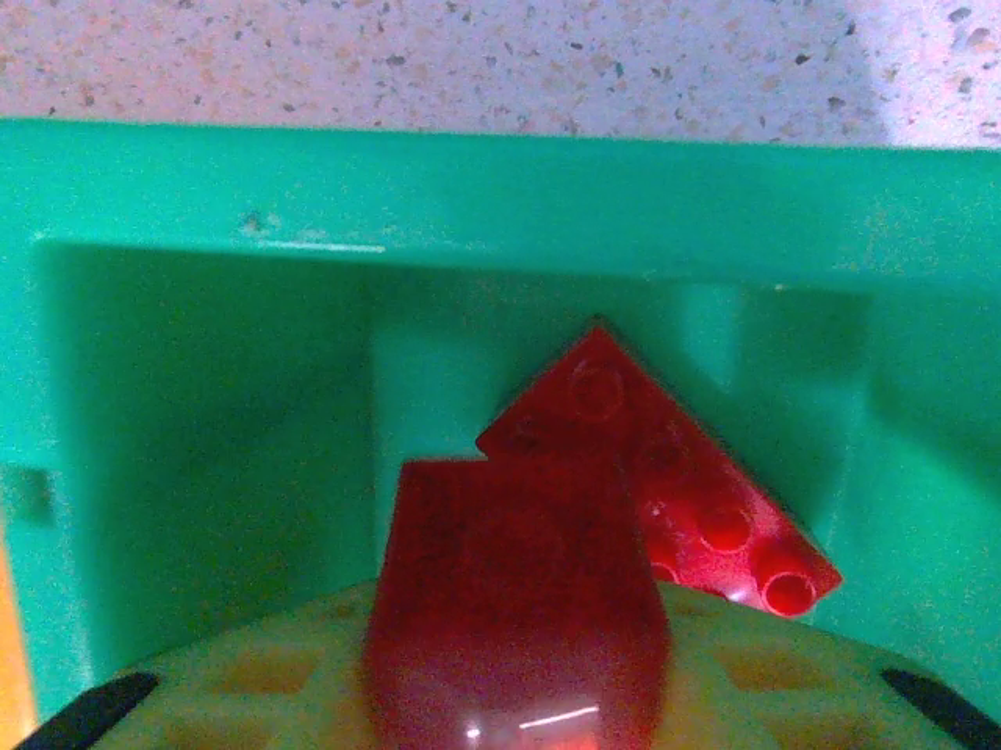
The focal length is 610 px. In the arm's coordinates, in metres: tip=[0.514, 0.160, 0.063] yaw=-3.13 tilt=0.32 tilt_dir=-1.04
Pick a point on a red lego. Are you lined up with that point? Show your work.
Red lego: at (516, 594)
Going straight down, the gripper lands at: (511, 608)
Error right in the image ≈ 0.004 m
Error up in the image ≈ 0.015 m
Image right, in the arm's axes = (cos(yaw), sin(yaw)) = (cos(-3.13), sin(-3.13)) = (-1.000, -0.012)
Image up, in the arm's axes = (-sin(yaw), cos(yaw)) = (0.012, -1.000)
Move = error right · image right + error up · image up = 0.004 · (-1.000, -0.012) + 0.015 · (0.012, -1.000) = (-0.004, -0.015) m
Target = tip + move = (0.514, 0.160) + (-0.004, -0.015) = (0.510, 0.145) m
Distance to move = √((-0.004)² + (-0.015)²) = 0.016 m
Lined up (within 0.02 m)? 0.016 < 0.02, so yes
